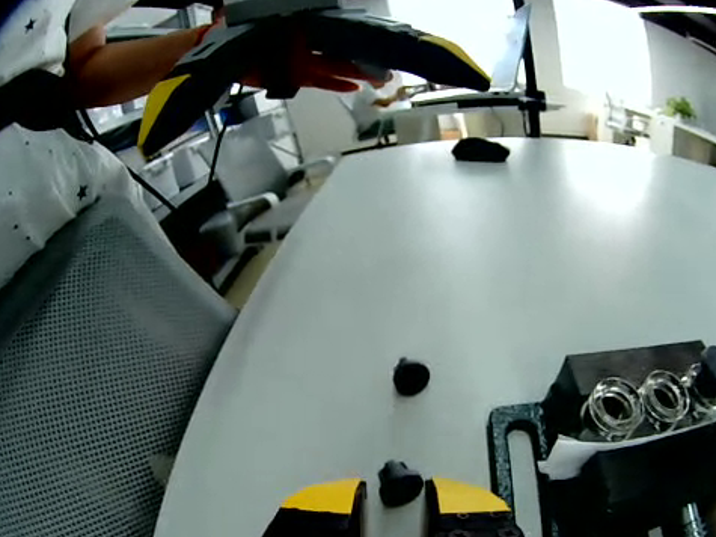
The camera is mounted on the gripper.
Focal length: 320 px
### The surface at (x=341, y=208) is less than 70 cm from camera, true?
Yes

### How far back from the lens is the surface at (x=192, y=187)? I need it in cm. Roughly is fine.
Around 153 cm.

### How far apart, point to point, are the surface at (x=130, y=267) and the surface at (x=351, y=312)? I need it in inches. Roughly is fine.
Around 7 in, point to point.

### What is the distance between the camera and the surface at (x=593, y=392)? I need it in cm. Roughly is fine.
Somewhere near 8 cm.

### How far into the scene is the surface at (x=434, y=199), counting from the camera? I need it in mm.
357 mm or so.

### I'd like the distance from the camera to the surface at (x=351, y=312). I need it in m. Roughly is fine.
Depth: 0.22 m.

